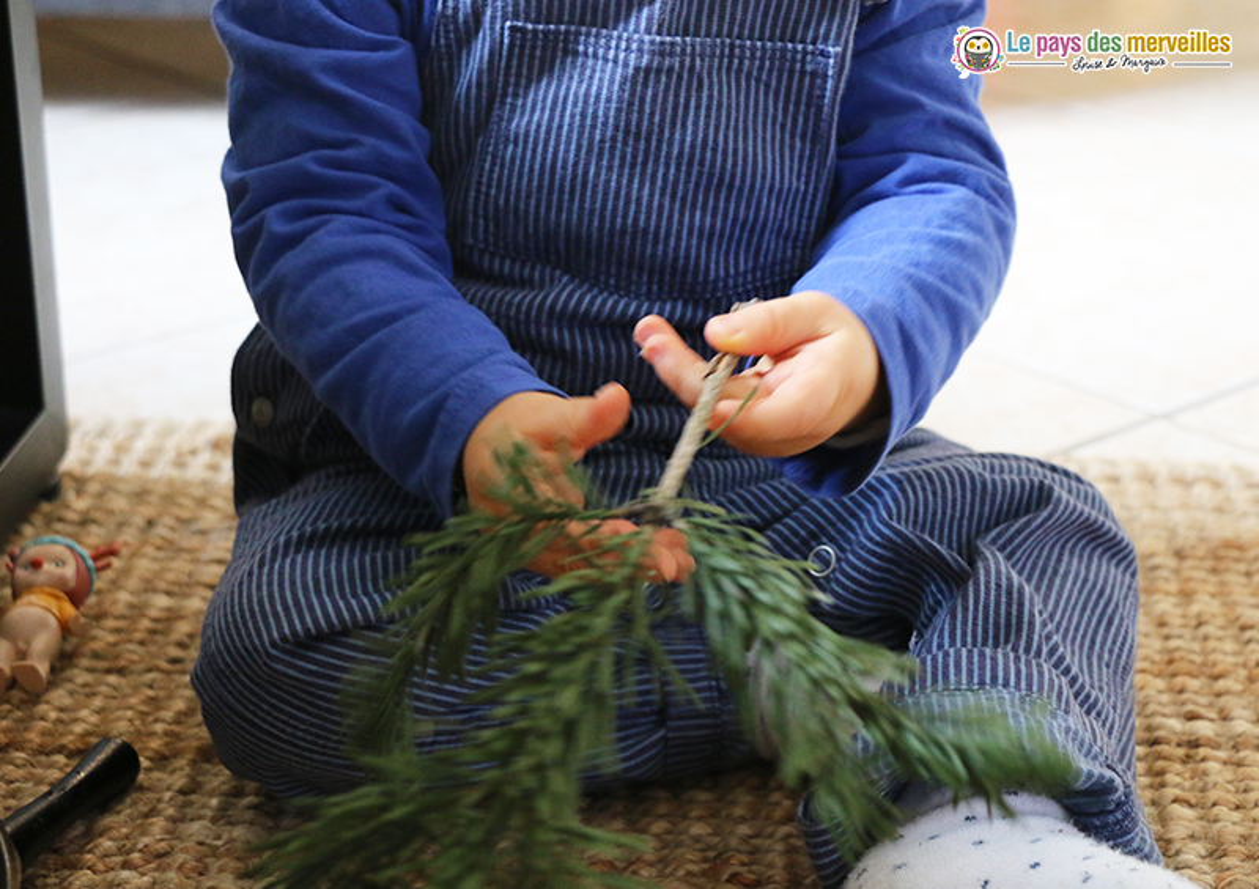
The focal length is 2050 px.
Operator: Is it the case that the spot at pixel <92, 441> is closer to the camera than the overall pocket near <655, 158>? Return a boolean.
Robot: false
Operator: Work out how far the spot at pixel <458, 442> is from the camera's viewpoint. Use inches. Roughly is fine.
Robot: It's 23 in away.
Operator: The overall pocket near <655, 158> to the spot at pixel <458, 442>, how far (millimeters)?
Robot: That's roughly 153 mm.
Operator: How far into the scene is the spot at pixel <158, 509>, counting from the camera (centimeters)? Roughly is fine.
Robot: 86 cm.
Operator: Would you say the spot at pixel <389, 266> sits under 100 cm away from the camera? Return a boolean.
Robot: true
